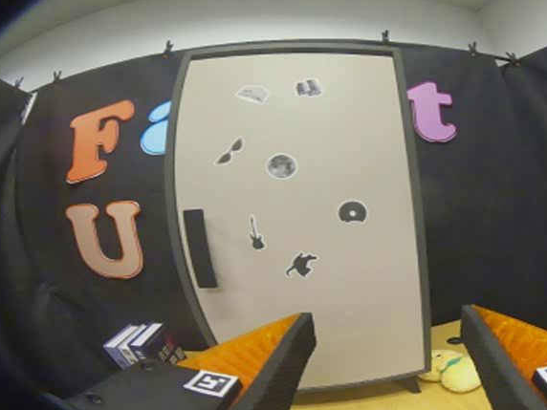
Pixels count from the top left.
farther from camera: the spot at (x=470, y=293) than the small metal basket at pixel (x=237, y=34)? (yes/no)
Small metal basket not found.
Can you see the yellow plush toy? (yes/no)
Yes.
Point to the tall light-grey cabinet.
(x=299, y=216)
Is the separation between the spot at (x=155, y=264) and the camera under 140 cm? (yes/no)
Yes.
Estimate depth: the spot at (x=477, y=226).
106.7 cm.
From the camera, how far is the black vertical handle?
50.0 cm.
